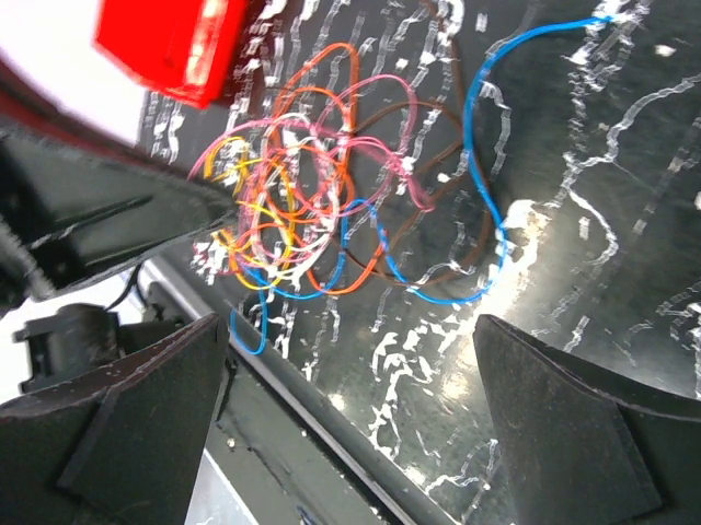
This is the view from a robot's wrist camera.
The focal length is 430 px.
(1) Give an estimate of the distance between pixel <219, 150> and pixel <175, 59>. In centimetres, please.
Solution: 15.8 centimetres.
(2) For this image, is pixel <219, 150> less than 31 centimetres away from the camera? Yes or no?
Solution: No.
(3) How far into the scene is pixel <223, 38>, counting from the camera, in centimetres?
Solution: 40.6 centimetres.
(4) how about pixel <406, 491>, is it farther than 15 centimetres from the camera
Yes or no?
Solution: Yes.
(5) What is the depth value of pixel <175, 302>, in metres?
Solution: 0.507 metres.
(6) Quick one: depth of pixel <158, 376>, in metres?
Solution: 0.096 metres.
